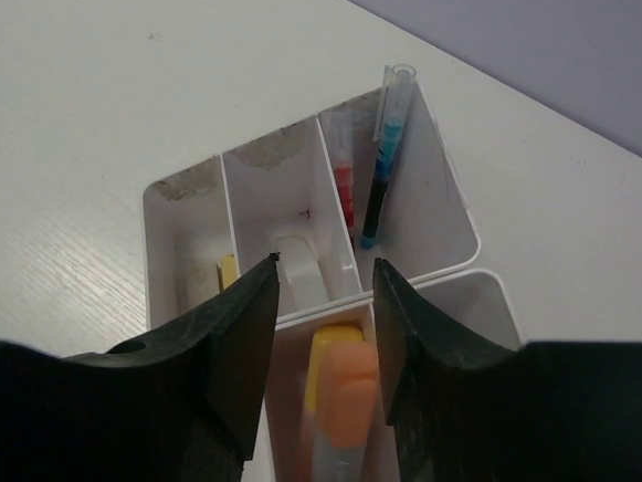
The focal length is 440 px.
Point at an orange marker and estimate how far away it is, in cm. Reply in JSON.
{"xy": [347, 388], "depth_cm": 17.5}
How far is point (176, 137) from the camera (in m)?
0.333
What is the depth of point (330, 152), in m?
0.218
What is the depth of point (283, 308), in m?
0.243
